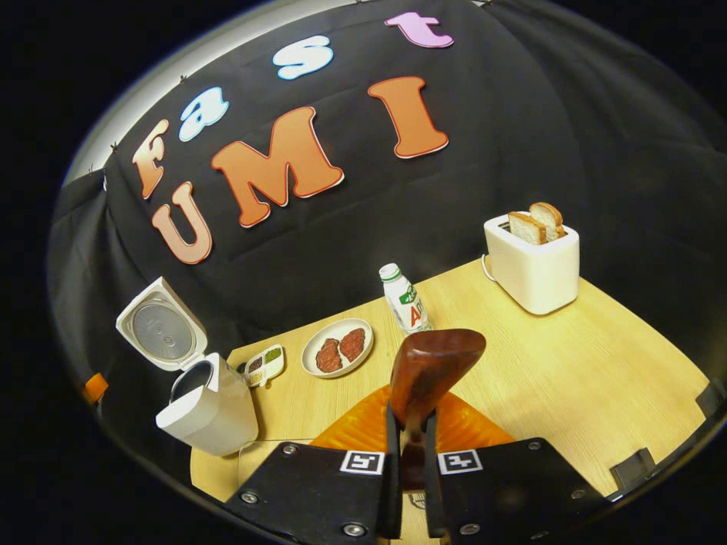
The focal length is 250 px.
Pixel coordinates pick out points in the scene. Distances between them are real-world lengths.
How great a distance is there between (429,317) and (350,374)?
0.759ft

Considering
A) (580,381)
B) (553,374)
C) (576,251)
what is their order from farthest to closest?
(576,251), (553,374), (580,381)

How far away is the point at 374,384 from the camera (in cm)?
43.0

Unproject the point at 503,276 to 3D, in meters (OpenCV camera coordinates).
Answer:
(0.296, 0.009, 0.463)

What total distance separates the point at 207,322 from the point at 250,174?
0.695 m

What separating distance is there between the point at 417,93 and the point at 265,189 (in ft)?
1.754

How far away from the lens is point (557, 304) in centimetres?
33.9

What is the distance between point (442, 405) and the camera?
0.106m

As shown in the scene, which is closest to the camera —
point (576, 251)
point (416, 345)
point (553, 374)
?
point (416, 345)

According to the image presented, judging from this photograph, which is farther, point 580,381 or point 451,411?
point 580,381

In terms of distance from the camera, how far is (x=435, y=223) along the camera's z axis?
68.7 centimetres

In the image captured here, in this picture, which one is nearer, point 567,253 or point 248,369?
point 567,253

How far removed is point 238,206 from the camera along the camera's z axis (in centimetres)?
68.0

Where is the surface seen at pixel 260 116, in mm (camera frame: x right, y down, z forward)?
(-340, -517, 547)

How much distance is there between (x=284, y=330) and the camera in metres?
0.894

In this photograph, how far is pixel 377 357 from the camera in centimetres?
50.1

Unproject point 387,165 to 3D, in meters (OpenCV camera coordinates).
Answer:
(0.054, -0.333, 0.617)

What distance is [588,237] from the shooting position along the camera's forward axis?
23.46 inches

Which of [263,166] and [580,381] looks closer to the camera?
[580,381]

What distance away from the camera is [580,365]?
23.6 cm

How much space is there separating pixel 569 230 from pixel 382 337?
0.468 metres

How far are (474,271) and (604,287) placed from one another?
581 millimetres

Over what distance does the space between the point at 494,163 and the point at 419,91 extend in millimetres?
334
